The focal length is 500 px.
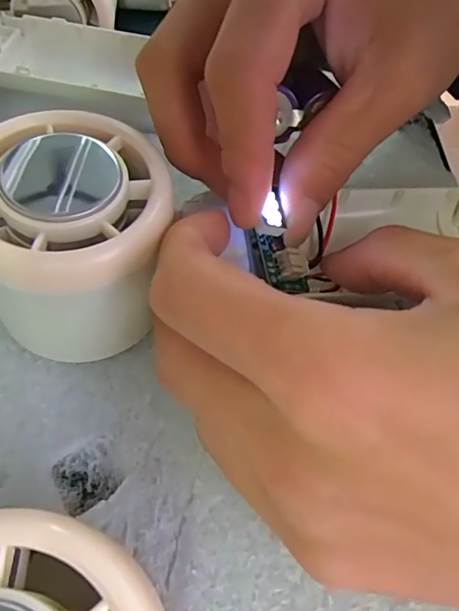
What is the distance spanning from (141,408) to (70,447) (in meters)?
0.02

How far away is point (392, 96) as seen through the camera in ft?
0.44

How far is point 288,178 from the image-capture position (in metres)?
0.14

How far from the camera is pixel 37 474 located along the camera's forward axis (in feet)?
0.47

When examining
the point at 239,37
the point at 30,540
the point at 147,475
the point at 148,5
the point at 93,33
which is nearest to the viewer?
the point at 30,540

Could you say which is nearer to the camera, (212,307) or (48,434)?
(212,307)

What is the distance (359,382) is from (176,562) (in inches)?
3.01

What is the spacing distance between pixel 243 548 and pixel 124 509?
0.03 meters

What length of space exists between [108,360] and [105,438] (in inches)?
0.93

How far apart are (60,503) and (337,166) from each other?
12.2cm

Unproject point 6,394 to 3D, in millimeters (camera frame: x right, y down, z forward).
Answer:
(-67, 27, 152)

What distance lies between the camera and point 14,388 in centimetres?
15.3

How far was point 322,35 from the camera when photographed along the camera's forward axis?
0.448ft

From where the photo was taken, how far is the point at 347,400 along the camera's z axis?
89 mm

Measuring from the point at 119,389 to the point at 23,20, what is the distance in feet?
0.57

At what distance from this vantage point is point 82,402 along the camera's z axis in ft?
0.50

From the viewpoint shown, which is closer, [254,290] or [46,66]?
[254,290]

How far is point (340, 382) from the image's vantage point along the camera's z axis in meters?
0.09

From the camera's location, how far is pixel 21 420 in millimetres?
147

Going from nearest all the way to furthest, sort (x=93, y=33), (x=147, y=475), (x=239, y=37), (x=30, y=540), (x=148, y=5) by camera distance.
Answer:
(x=30, y=540), (x=239, y=37), (x=147, y=475), (x=93, y=33), (x=148, y=5)

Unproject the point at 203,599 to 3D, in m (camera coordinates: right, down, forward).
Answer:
(-0.006, 0.072, 0.127)

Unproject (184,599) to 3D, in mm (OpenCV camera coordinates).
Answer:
(-11, 72, 127)

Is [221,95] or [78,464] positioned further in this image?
[78,464]
